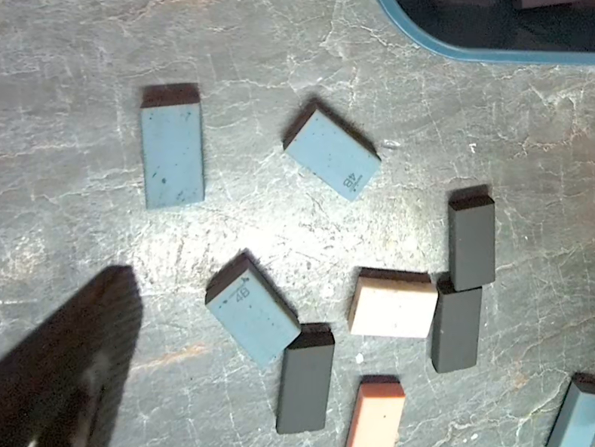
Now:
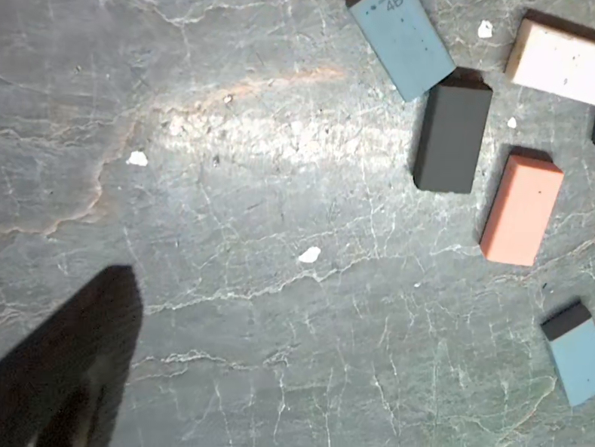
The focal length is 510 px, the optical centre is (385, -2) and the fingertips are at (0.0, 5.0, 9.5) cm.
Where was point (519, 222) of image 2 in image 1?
[369, 444]
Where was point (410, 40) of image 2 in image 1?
[259, 320]
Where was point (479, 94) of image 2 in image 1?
[323, 349]
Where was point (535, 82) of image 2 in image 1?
[369, 331]
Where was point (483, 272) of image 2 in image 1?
out of view
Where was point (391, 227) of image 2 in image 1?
out of view
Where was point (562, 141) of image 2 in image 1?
[406, 364]
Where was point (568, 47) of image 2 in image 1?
[395, 298]
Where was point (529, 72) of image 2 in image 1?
[362, 325]
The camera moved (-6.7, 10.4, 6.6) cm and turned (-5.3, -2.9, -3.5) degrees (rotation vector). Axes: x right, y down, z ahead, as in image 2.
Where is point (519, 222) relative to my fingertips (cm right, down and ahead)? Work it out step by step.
In image 1: (369, 444)
Lens distortion: small
Corrected for the turn = (369, 444) rotated by (5.3, 2.9, 3.5) degrees = (371, 365)
Shift in x = 371 - 519 = -148 px
Pixels from centre = 371 - 385 = -14 px
Depth = (focal length * move right - pixels from centre * move ahead) / shift = (510 * (-6.7) - (-14) * 6.6) / (-148) = (-3417 - (-92.4)) / (-148) = -3324.6 / (-148) = 22.5 cm
Right of the camera ~ 5.9 cm
Down from the camera ~ 9.3 cm
From the fingertips = (right, down, depth) - fingertips = (5.9, 9.3, 22.5) - (0.0, 5.0, 9.5) = (5.9, 4.3, 13.0) cm
Would the fingertips close on that exact spot? no
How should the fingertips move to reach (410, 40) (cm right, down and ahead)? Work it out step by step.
In image 1: (259, 320)
Lens distortion: small, but non-square pixels can throw off triangulation
Depth ~ 19.6 cm
Right of the camera = (x - centre x) * depth / focal length = (410 - 385) * 19.6 / 510 = 1.0 cm
Down from the camera = (y - centre y) * depth / focal length = (40 - (-2)) * 19.6 / 510 = 1.6 cm
From the fingertips = (right, down, depth) - fingertips = (1.0, 1.6, 19.6) - (0.0, 5.0, 9.5) = (1.0, -3.4, 10.1) cm
Would the fingertips close on that exact spot? no
